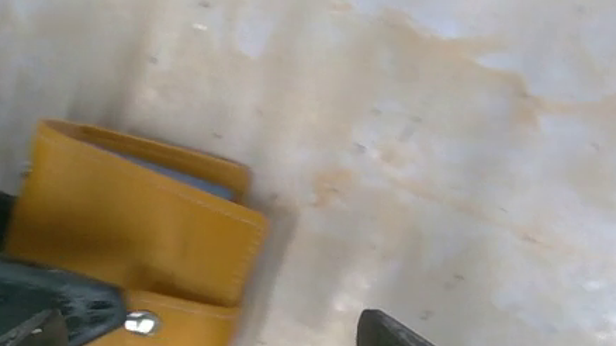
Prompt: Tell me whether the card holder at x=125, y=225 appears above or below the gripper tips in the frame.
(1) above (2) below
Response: (1)

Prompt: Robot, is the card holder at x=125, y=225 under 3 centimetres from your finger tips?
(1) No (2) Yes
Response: (1)

